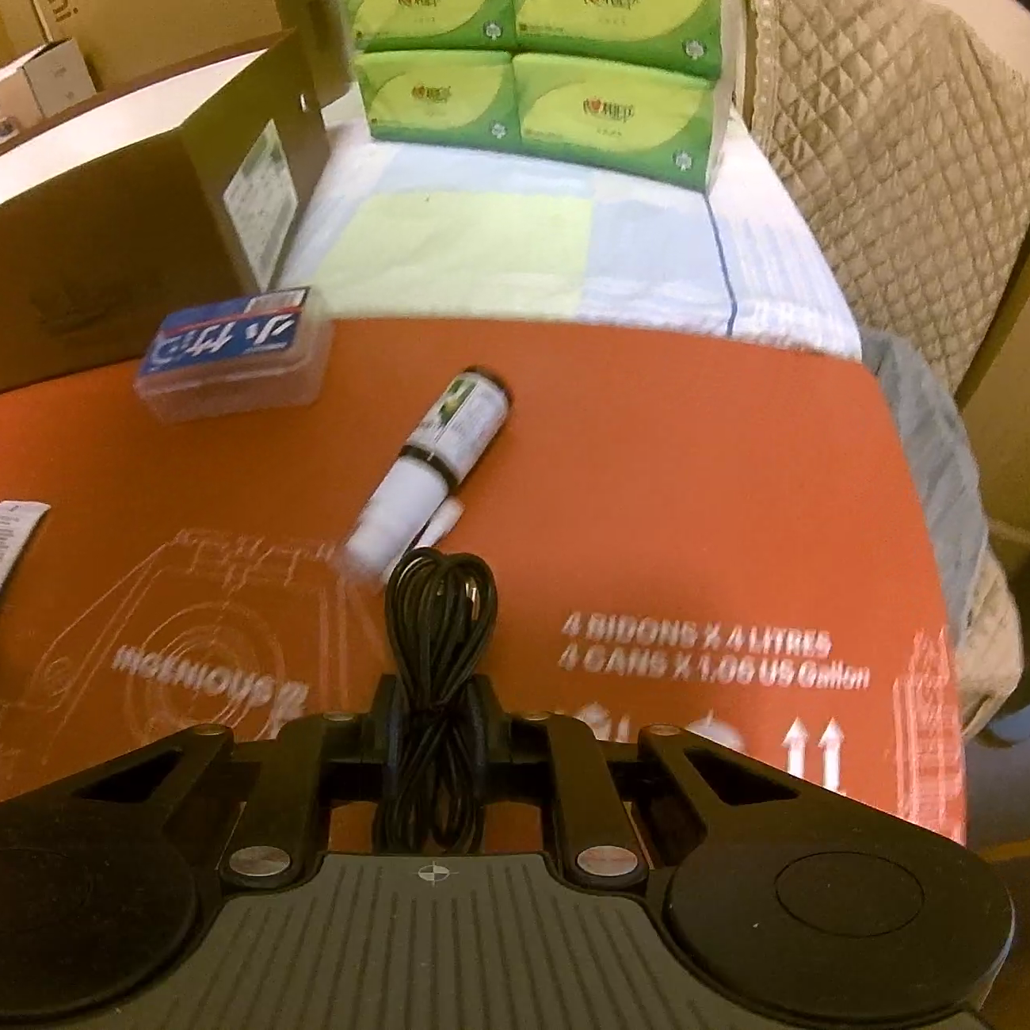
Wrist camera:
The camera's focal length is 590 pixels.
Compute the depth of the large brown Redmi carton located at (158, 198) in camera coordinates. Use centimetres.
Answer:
20.5 centimetres.
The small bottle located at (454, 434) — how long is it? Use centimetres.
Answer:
8.7 centimetres.
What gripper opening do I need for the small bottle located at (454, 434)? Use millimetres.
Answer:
21 millimetres.
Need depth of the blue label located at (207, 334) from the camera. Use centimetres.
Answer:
23.7 centimetres.
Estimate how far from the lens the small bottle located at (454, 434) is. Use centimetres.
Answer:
19.7 centimetres.
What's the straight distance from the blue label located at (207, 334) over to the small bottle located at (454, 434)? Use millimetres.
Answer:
127 millimetres.
